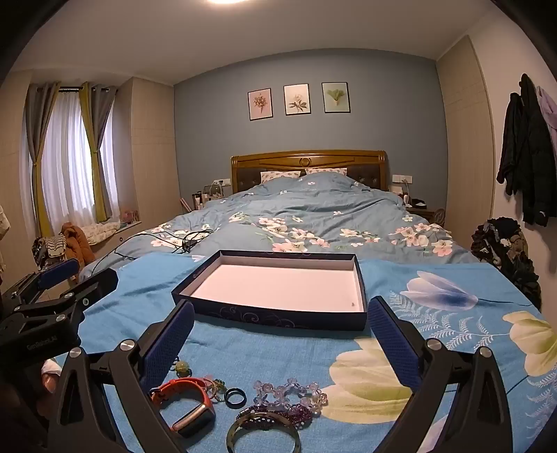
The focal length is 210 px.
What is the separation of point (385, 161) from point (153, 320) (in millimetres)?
2492

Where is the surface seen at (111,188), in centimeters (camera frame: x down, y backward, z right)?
(-67.9, -205.3, -215.0)

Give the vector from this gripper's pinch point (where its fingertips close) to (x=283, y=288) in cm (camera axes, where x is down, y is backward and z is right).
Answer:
(4.7, -24.2, 0.5)

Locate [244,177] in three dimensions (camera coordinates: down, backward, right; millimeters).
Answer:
(-758, -2460, -417)

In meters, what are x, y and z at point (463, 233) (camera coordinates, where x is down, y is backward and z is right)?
(-0.082, -1.650, 1.963)

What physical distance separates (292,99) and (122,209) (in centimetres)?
254.4

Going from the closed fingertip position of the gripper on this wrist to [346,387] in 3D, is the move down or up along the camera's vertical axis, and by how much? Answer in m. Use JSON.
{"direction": "down", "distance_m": 0.115}

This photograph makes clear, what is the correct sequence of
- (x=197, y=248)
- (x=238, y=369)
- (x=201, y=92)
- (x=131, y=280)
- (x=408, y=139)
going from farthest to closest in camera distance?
(x=201, y=92) → (x=408, y=139) → (x=197, y=248) → (x=131, y=280) → (x=238, y=369)

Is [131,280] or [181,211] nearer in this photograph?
[131,280]

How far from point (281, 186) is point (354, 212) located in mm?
954

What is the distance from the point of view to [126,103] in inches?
66.81

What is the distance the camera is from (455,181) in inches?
68.72

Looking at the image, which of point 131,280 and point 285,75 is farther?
point 285,75

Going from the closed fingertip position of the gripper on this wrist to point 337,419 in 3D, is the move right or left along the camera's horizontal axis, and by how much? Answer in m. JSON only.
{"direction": "right", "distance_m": 0.053}

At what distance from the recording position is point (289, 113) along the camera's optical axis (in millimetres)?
2159

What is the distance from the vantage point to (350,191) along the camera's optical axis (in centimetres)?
173.2

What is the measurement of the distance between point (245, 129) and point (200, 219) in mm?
1596

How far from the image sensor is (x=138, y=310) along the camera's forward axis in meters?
0.305

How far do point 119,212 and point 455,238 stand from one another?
4154 millimetres

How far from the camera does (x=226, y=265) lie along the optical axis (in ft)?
1.551

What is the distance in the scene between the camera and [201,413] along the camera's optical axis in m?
0.136

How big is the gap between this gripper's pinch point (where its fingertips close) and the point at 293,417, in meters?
0.127

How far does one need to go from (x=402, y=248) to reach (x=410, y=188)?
73.43 inches

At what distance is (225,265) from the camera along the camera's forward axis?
46.9 cm

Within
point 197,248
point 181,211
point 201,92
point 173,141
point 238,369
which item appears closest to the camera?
point 238,369

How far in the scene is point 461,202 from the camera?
1.666 metres
